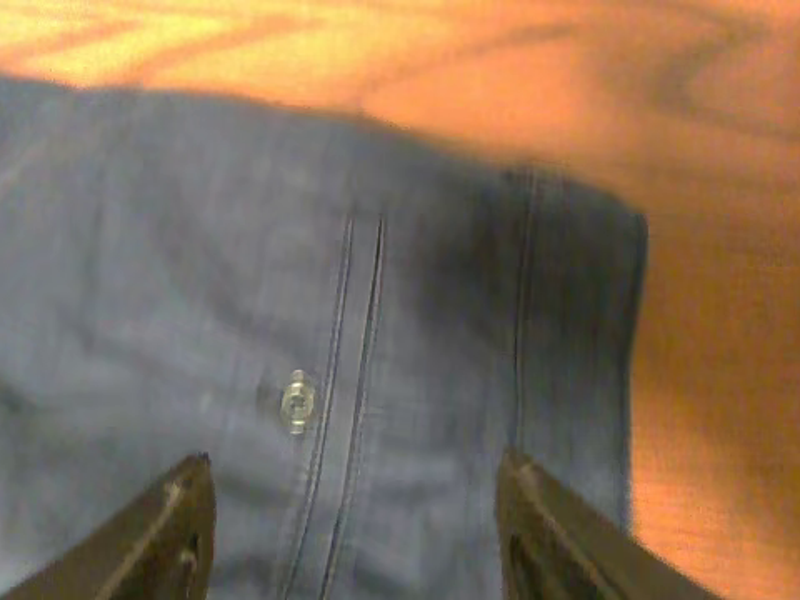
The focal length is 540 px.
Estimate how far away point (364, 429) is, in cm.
20.9
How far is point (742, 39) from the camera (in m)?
0.217
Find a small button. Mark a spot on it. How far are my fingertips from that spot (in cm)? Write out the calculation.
Where the fingertips would meet: at (350, 496), depth ≈ 9.5 cm
Small button: at (299, 394), depth ≈ 21.5 cm
Forward = object depth - fingertip depth = 21.5 - 9.5 = 12.0 cm
Right of the fingertips ≈ -2.1 cm
Down from the fingertips ≈ 0.3 cm
Total distance = √(forward² + right² + down²) = √(12.0² + (-2.1)² + 0.3²) = 12.2 cm
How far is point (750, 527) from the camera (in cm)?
18.4
